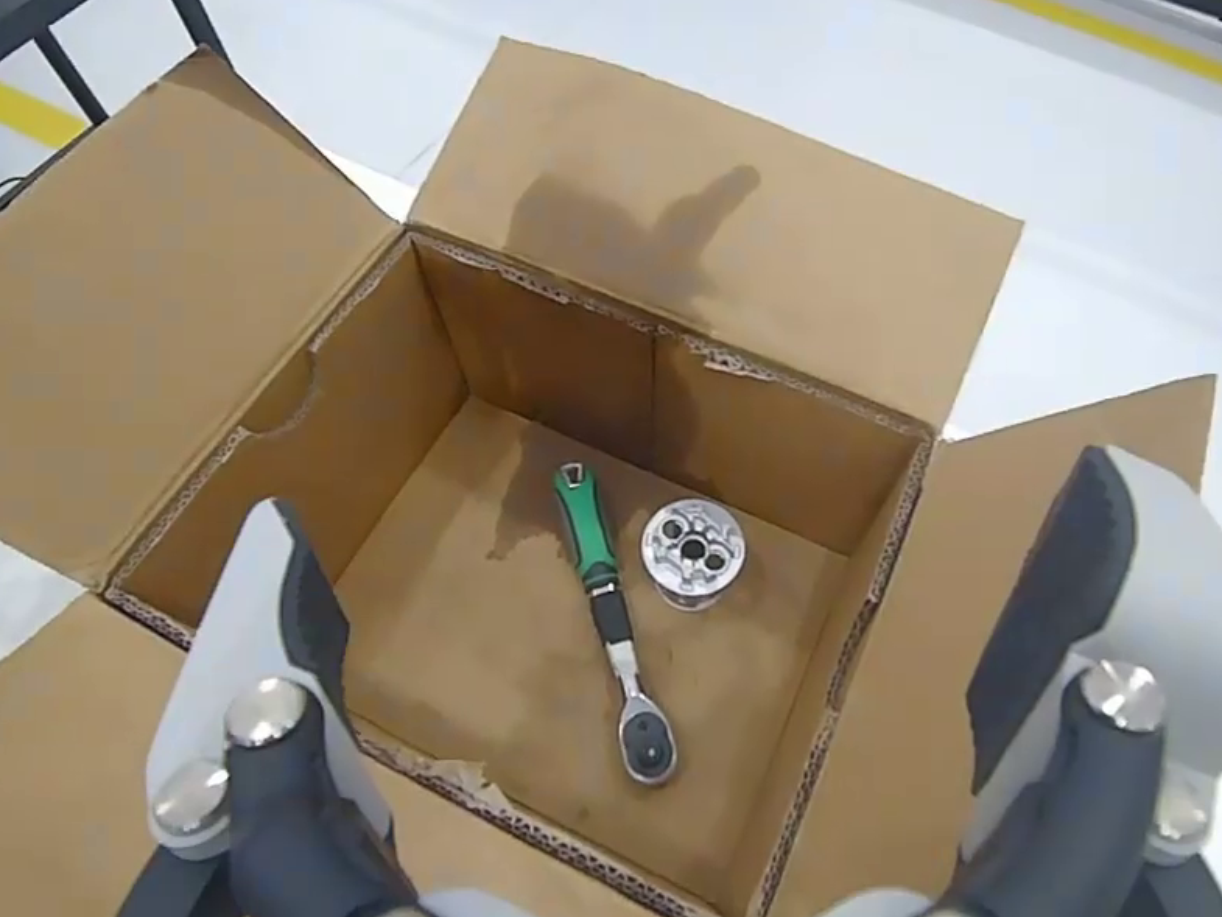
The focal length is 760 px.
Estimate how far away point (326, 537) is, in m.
0.436
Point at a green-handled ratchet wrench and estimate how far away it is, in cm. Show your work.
Position in the image: (606, 625)
Opposite edges: (576, 462), (657, 784)
Size in the image = √((657 - 576)² + (784 - 462)²) = 332 px
Real size ≈ 19.2 cm
Depth = focal length · real size / size in the image = 760 · 19.2 / 332 = 44.0 cm
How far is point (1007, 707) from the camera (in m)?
0.088
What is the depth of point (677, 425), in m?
0.448
